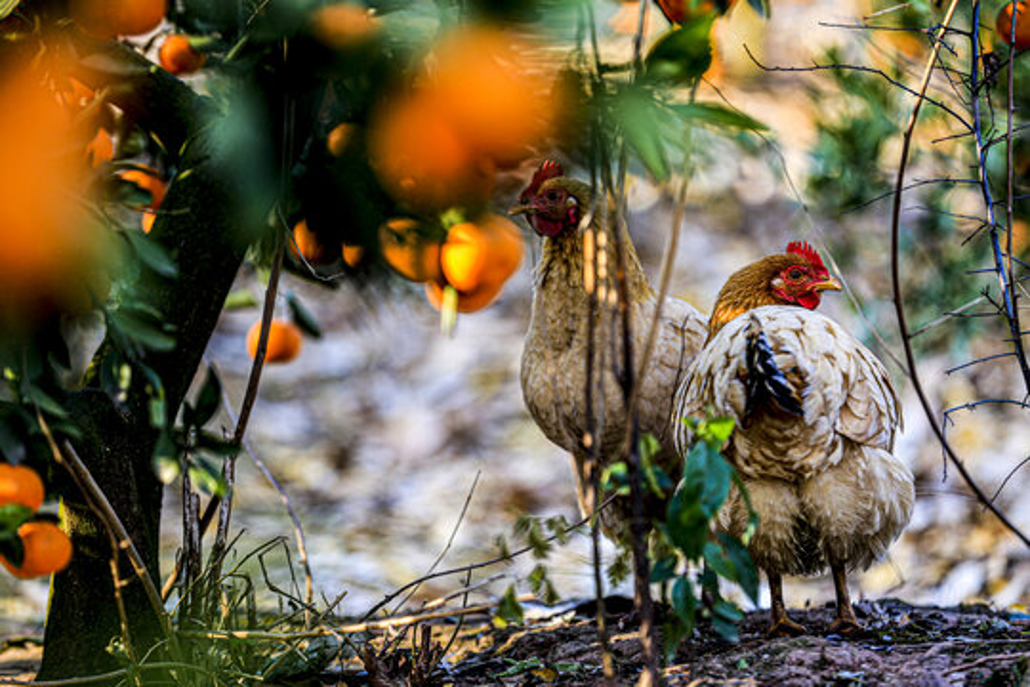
In camera coordinates, the chicken at (802, 430) has a depth of 1.45 m.
The physical width of the chicken at (802, 430) comes out to 0.21 m.
